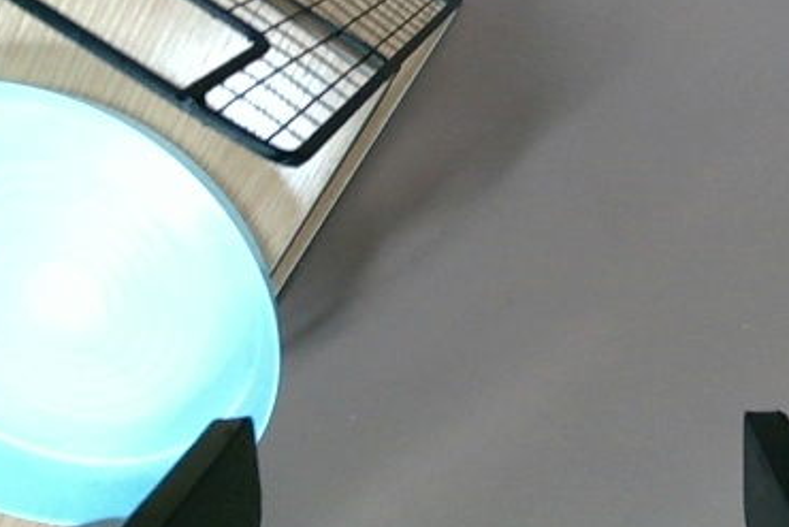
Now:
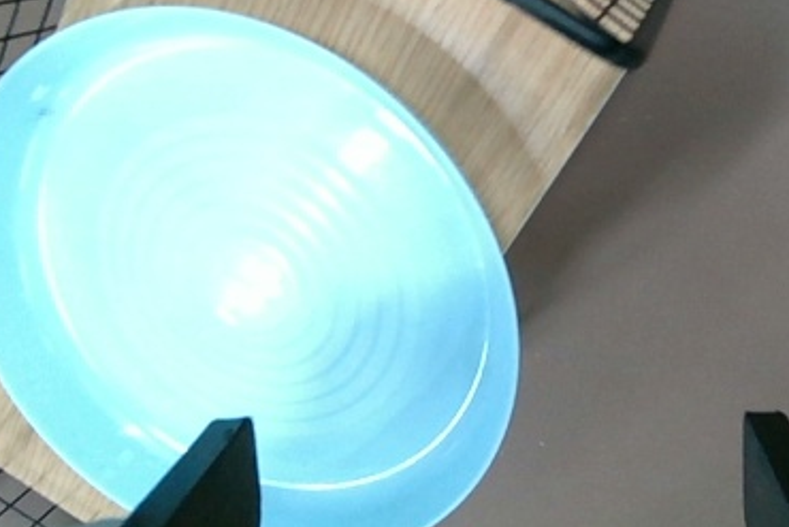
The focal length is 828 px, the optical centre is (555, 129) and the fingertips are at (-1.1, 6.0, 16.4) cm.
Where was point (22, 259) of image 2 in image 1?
out of view
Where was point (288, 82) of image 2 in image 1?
[85, 137]
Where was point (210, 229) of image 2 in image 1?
[23, 255]
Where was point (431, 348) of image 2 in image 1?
[218, 346]
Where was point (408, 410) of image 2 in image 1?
[201, 396]
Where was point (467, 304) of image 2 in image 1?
[244, 310]
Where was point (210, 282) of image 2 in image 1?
[26, 298]
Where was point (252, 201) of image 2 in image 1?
[60, 232]
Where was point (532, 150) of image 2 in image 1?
[290, 188]
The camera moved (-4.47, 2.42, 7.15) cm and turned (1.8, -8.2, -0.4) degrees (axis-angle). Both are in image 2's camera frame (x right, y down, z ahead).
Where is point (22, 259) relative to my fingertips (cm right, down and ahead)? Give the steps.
In image 1: out of view, so can't triangulate
Depth by eye ≈ 26.8 cm
Right of the camera ≈ -17.5 cm
Down from the camera ≈ 4.3 cm
Offset = (right, down, depth) - fingertips = (-17.5, 4.3, 26.8) - (-1.1, 6.0, 16.4) = (-16.4, -1.7, 10.4) cm
Would the fingertips close on that exact spot? no
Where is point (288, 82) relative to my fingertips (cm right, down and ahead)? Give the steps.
In image 1: (85, 137)
Lens distortion: small
Without the rotation = (85, 137) rotated by (-1.8, 8.2, 0.4) degrees = (230, 159)
Parallax in y = 159 - 82 = 77 px
Pixels from centre = 159 - 129 = 30 px
Depth = (focal length * move down - pixels from centre * move ahead) / parallax = (828 * 2.42 - 30 * 7.15) / 77 = (2003.76 - 214.5) / 77 = 1789.26 / 77 = 23.2 cm
Right of the camera = (x - centre x) * depth / focal length = (288 - 555) * 23.2 / 828 = -7.5 cm
Down from the camera = (y - centre y) * depth / focal length = (82 - 129) * 23.2 / 828 = -1.3 cm
Offset = (right, down, depth) - fingertips = (-7.5, -1.3, 23.2) - (-1.1, 6.0, 16.4) = (-6.4, -7.3, 6.8) cm
Would the fingertips close on that exact spot? no
